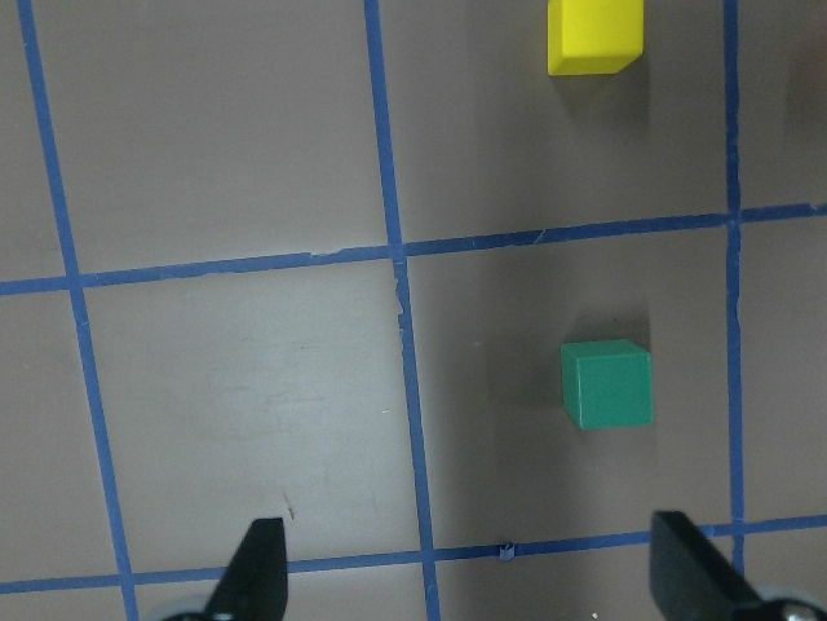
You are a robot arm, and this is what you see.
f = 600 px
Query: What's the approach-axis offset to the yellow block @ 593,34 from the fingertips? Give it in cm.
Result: 22.9 centimetres.
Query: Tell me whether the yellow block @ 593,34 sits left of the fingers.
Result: No.
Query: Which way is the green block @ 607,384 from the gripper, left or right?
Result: Right.
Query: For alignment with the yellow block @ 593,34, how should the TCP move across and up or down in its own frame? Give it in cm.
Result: Right 9.3 centimetres; up 20.3 centimetres.
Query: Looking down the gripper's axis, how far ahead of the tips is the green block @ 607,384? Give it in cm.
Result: 23.7 centimetres.
